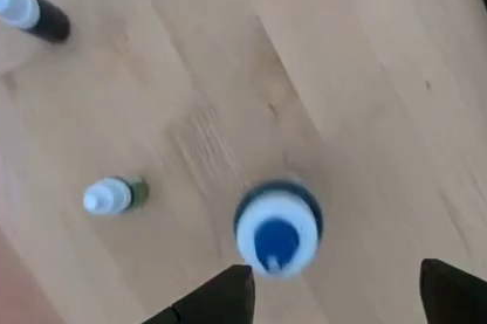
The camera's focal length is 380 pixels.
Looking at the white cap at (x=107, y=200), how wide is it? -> Approx. 2.2 centimetres.
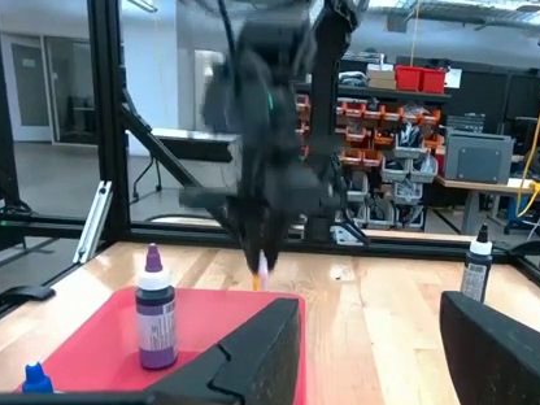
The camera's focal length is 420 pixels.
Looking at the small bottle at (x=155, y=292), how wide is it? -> Approx. 3.2 centimetres.
